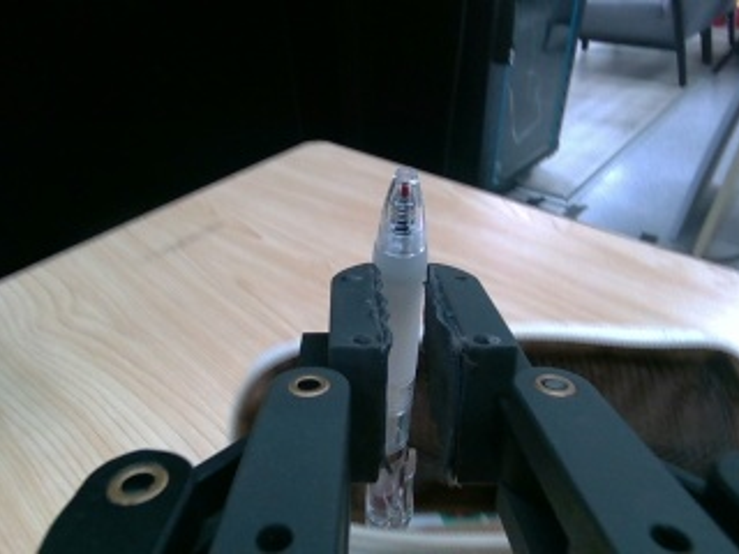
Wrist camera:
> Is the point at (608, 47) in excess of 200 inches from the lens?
no
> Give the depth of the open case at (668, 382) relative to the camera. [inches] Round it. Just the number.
8
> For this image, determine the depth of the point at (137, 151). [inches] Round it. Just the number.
39
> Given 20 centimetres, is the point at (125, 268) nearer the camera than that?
no
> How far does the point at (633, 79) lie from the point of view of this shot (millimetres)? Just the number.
2805
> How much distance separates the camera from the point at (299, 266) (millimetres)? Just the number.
415
